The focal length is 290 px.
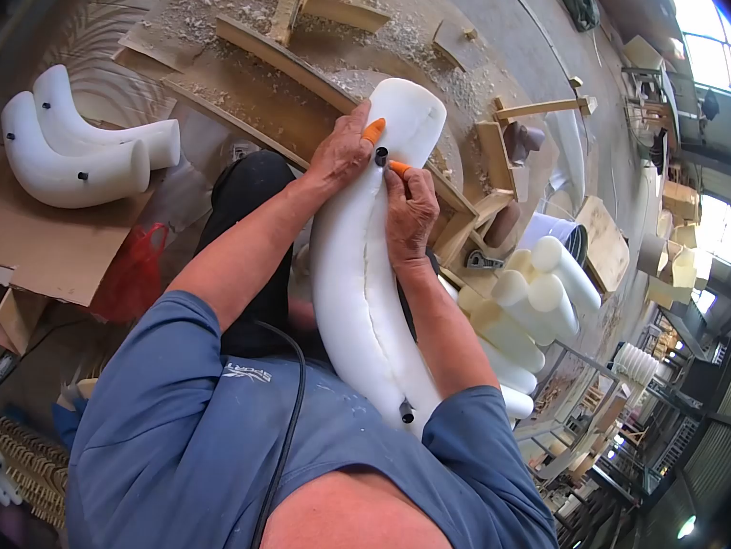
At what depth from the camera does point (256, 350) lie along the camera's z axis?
0.366 meters

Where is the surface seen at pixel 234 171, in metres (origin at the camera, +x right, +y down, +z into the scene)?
(-0.182, -0.145, 0.363)

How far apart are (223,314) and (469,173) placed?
2.087 feet

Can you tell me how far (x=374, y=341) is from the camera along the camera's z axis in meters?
0.388

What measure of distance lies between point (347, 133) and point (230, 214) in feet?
0.620

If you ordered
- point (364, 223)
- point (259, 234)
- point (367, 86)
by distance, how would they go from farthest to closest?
point (367, 86)
point (364, 223)
point (259, 234)

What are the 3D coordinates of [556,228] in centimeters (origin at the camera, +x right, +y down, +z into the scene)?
(82.3, -20.3, 105.8)

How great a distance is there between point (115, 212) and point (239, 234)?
55.5cm

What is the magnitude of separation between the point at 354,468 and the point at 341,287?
23.4 centimetres

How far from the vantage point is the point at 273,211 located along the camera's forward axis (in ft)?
1.056

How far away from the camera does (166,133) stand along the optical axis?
0.539 m

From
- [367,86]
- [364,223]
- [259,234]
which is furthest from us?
[367,86]

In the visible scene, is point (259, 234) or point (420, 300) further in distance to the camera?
point (420, 300)

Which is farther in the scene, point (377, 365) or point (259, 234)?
point (377, 365)

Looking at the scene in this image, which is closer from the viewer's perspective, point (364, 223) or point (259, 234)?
point (259, 234)

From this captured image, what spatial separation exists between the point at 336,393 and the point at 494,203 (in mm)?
589

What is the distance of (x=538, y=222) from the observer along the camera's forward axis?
1113 mm

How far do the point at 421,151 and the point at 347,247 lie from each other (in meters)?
0.189

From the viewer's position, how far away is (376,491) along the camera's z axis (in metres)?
0.187

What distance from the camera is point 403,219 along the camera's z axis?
37.1 cm

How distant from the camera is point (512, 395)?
1.137m

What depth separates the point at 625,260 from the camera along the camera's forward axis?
164.3cm

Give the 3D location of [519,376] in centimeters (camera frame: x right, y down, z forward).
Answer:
(74.5, 48.6, 121.7)
